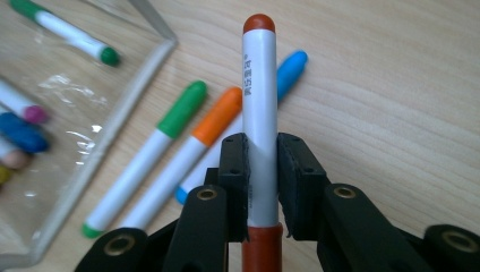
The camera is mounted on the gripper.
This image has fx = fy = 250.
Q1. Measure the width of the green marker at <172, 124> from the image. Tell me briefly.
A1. Just about 14mm.

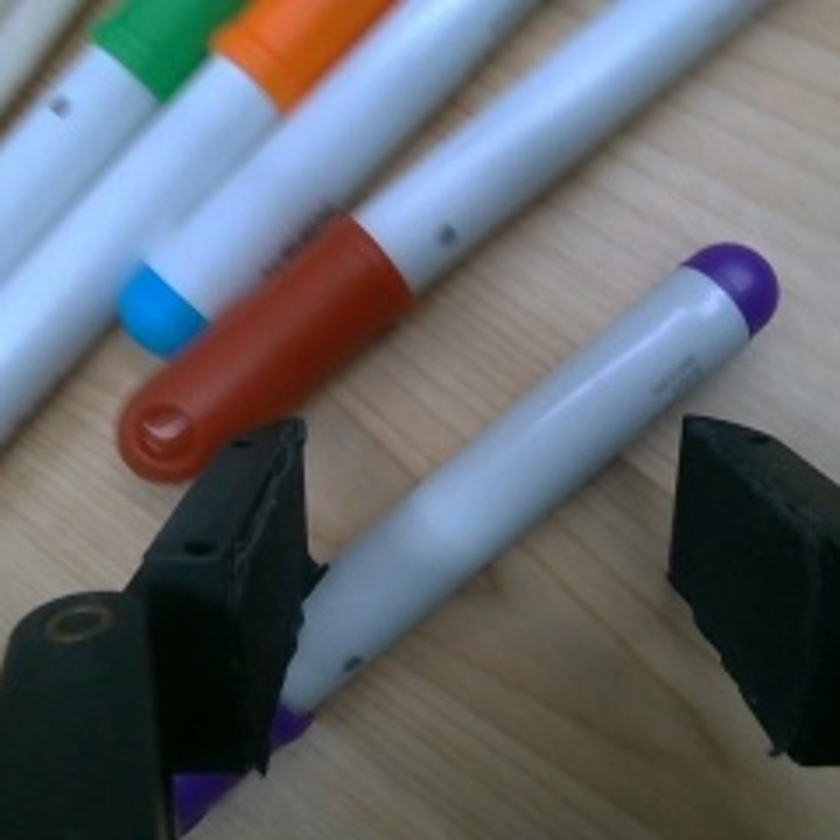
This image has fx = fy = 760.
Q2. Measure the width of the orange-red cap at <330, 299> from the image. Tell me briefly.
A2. Just about 16mm.

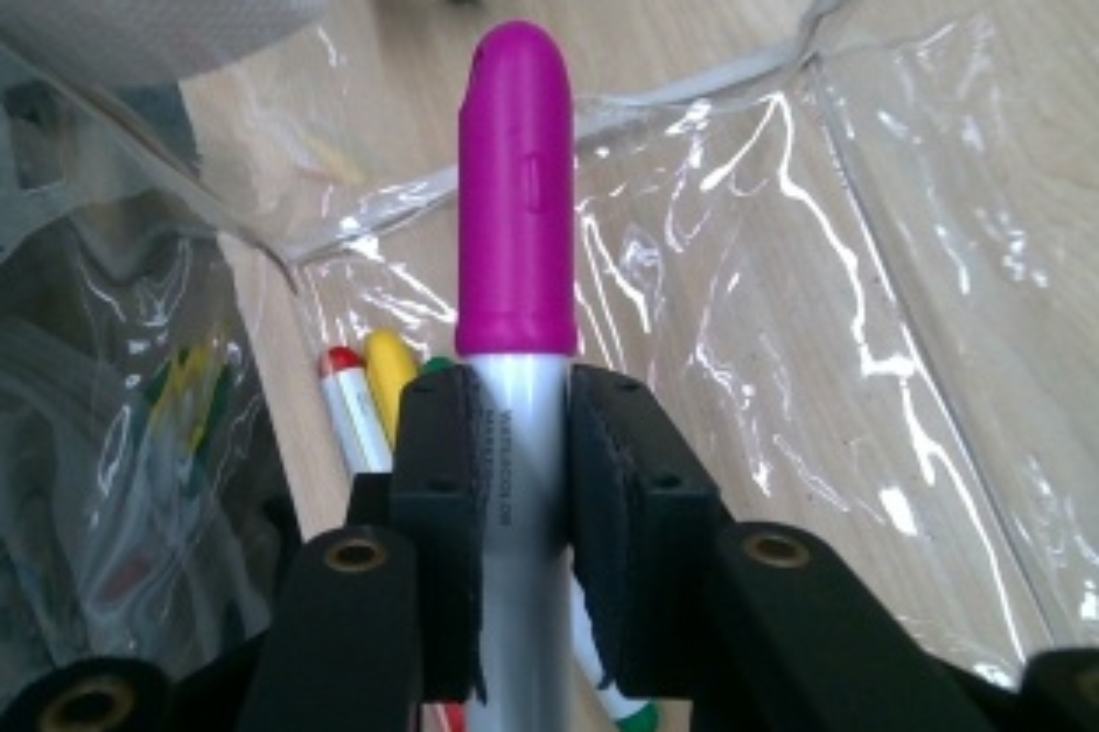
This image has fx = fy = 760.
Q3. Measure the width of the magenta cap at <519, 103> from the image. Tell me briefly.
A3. Just about 18mm.

